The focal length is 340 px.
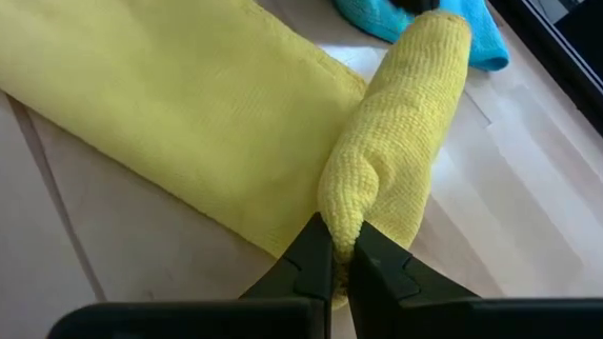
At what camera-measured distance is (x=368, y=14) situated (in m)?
0.202

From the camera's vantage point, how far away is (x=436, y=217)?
168mm

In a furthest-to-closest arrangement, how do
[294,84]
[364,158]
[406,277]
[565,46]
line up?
[565,46] → [294,84] → [364,158] → [406,277]

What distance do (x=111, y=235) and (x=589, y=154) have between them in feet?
1.069

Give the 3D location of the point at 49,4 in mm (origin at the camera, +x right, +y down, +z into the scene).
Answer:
(-96, -63, 132)

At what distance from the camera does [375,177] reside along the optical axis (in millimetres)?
104

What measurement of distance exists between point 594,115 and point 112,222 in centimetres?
36.3

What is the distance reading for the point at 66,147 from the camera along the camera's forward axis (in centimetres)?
11.8

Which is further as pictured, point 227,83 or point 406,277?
point 227,83

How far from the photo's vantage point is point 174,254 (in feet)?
0.379

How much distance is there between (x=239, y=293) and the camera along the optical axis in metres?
0.117

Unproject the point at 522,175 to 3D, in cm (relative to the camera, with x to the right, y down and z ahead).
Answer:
(14.1, 0.4, 21.2)

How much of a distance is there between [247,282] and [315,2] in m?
0.168

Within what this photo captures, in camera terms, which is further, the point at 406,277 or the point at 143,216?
the point at 143,216

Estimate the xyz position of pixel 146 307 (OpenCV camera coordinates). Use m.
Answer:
(-0.015, 0.014, 0.034)

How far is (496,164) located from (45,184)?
8.81 inches

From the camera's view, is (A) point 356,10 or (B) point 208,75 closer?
(B) point 208,75

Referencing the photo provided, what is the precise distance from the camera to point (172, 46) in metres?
0.142

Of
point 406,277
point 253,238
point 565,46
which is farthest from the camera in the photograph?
point 565,46

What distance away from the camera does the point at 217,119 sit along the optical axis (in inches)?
5.37

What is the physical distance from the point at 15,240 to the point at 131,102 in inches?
2.22

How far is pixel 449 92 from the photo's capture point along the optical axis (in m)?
0.119

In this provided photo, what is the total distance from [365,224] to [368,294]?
2.2 centimetres
